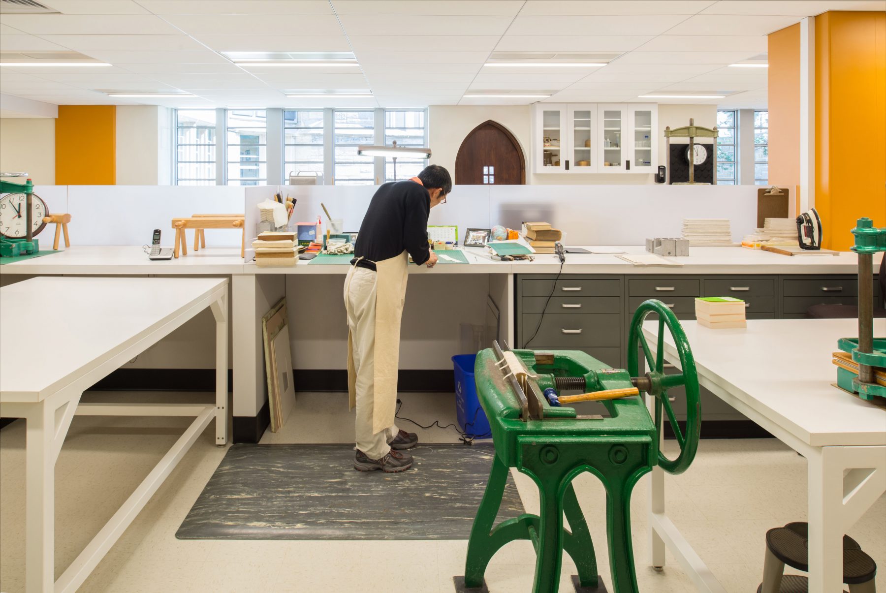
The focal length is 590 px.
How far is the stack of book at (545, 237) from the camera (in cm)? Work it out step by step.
Endpoints: (524, 237), (562, 237)
Actual size: about 22.6 cm
Size in the image = 562 - 524 = 38 px
Depth = focal length * actual size / size in the image = 590 * 22.6 / 38 = 350.9 cm
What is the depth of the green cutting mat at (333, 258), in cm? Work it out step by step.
Endpoints: (312, 259), (351, 259)
Actual size: about 21.6 cm
Size in the image = 351 - 312 = 39 px
Depth = focal length * actual size / size in the image = 590 * 21.6 / 39 = 326.8 cm
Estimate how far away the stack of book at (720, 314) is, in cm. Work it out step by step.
Endpoints: (695, 313), (745, 312)
Actual size: about 17.1 cm
Size in the image = sqrt((745 - 695)^2 + (313 - 312)^2) = 50 px
Depth = focal length * actual size / size in the image = 590 * 17.1 / 50 = 201.8 cm
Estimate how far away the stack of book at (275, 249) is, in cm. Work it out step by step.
Endpoints: (252, 247), (299, 247)
Actual size: about 23.8 cm
Size in the image = 299 - 252 = 47 px
Depth = focal length * actual size / size in the image = 590 * 23.8 / 47 = 298.8 cm
